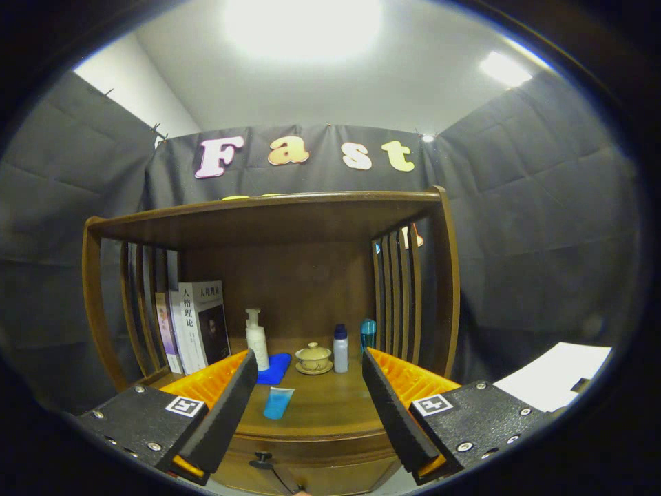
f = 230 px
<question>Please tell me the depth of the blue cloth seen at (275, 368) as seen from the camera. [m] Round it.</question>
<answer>0.44</answer>
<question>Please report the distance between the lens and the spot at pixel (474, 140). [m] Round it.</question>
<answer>0.97</answer>
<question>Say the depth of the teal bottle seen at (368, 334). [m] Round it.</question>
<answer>0.47</answer>
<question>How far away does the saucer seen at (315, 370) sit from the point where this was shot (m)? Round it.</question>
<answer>0.43</answer>
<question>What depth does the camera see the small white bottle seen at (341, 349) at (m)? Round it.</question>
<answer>0.44</answer>
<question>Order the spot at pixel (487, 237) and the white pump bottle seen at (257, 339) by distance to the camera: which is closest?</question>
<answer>white pump bottle seen at (257, 339)</answer>
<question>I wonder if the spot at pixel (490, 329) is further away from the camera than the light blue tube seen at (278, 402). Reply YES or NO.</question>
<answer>YES.</answer>
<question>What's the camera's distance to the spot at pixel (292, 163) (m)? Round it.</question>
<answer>1.16</answer>
